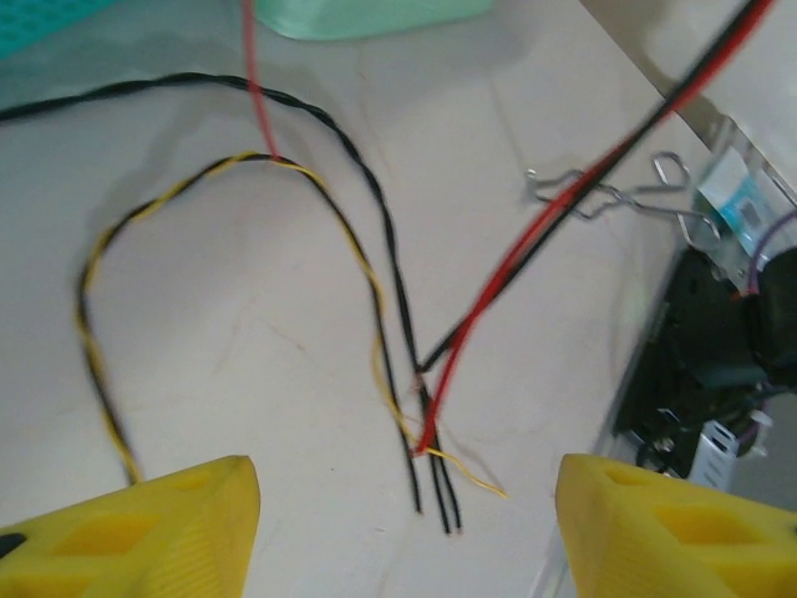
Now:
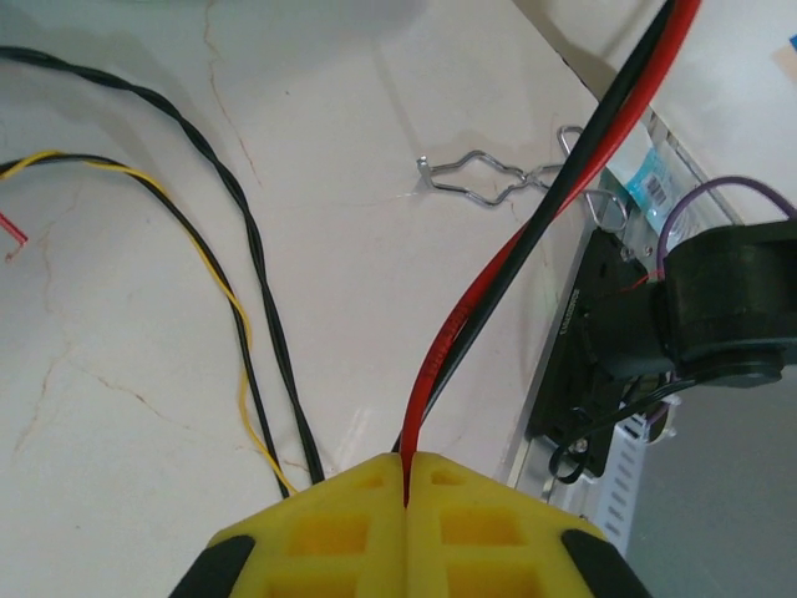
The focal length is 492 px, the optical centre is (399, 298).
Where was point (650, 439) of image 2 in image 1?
[739, 455]
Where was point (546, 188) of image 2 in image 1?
[639, 207]
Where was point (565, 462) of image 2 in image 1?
[651, 459]
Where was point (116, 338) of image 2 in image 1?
[285, 297]
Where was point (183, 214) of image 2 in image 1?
[337, 206]
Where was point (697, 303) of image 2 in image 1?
[792, 309]
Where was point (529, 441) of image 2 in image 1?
[616, 436]
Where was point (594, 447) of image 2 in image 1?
[680, 449]
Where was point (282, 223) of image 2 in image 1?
[410, 219]
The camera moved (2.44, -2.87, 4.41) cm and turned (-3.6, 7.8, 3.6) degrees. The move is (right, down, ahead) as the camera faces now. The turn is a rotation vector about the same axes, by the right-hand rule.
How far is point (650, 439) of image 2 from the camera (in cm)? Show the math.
In image 1: (739, 455)
Lens distortion: small
With the camera's turn undone = (739, 455) rotated by (3.6, -7.8, -3.6) degrees = (651, 393)
Parallax in y = 393 − 439 = -46 px
Pixels from centre = 393 − 298 = 95 px
Depth = (focal length × move down − pixels from centre × move ahead) ÷ parallax = (492 × (-2.87) − 95 × 4.41) ÷ (-46) = (-1412.04 − 418.95) ÷ (-46) = -1830.99 ÷ (-46) = 39.8 cm
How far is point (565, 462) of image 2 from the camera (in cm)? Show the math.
In image 1: (651, 459)
Lens distortion: small
With the camera's turn undone = (651, 459) rotated by (3.6, -7.8, -3.6) degrees = (576, 404)
Parallax in y = 404 − 462 = -58 px
Pixels from centre = 404 − 298 = 106 px
Depth = (focal length × move down − pixels from centre × move ahead) ÷ parallax = (492 × (-2.87) − 106 × 4.41) ÷ (-58) = (-1412.04 − 467.46) ÷ (-58) = -1879.5 ÷ (-58) = 32.4 cm
